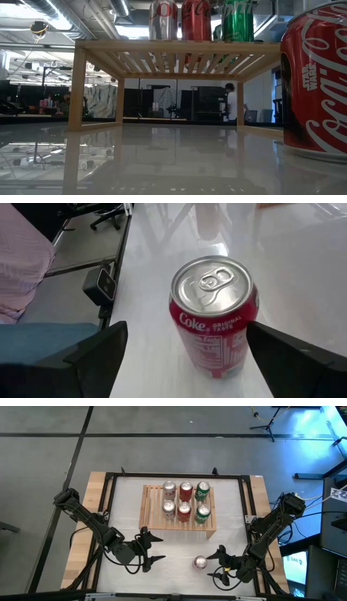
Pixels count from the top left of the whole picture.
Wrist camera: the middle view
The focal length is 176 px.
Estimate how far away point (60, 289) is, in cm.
158.4
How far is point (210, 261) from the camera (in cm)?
13.0
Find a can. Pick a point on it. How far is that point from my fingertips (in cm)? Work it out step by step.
Where the fingertips would meet: at (190, 331), depth ≈ 10.9 cm
Can: at (213, 322), depth ≈ 10.8 cm
Forward = object depth - fingertip depth = 10.8 - 10.9 = -0.1 cm
Right of the fingertips ≈ 1.4 cm
Down from the fingertips ≈ -0.6 cm
Total distance = sqrt(forward^2 + right^2 + down^2) = sqrt((-0.1)^2 + 1.4^2 + (-0.6)^2) = 1.5 cm
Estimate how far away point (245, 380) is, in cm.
19.0
